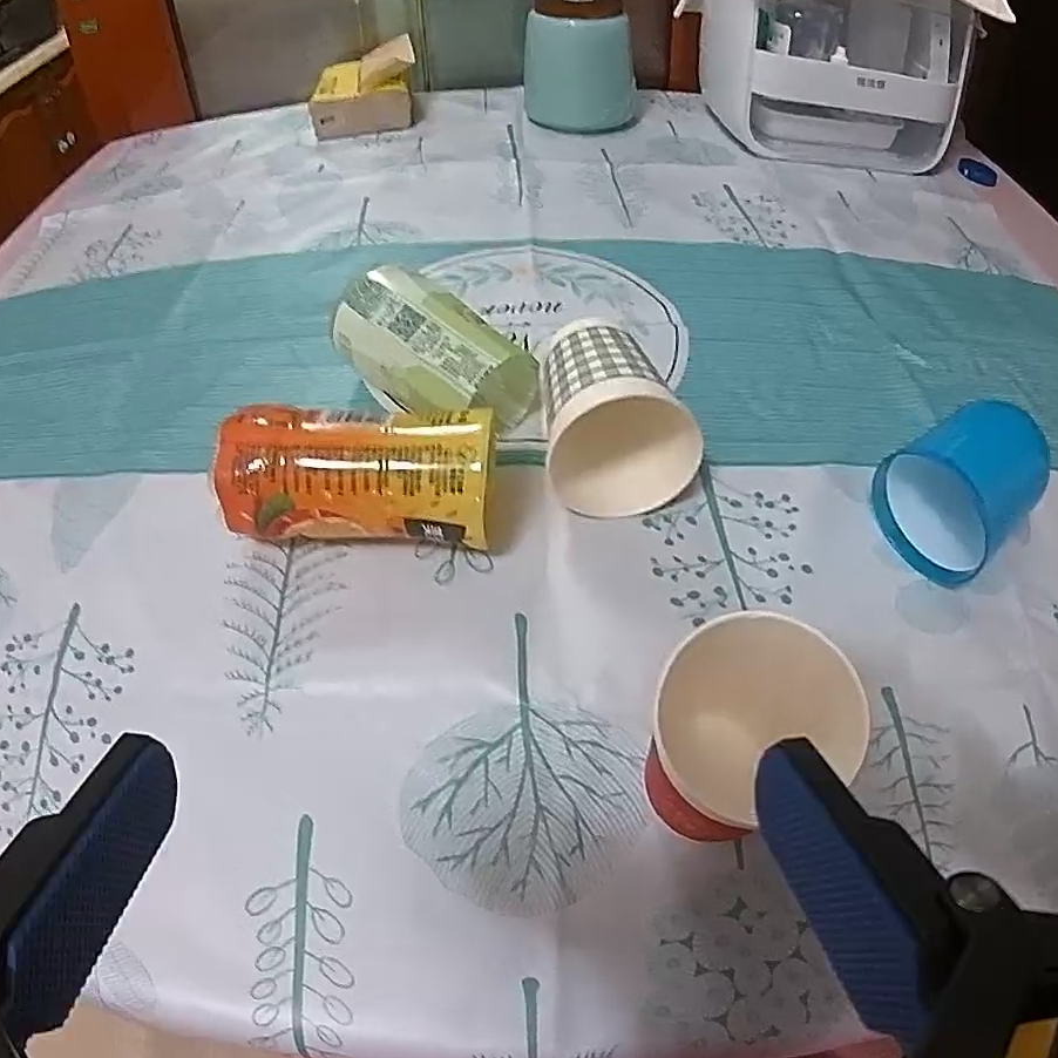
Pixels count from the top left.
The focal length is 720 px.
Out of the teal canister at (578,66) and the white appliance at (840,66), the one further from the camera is the teal canister.
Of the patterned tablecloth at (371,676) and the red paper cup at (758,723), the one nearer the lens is the red paper cup.
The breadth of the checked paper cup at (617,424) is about 7 cm.
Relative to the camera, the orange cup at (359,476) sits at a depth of 31 cm.
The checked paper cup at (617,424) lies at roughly 32 cm from the camera.
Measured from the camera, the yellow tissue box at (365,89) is 64 cm away.
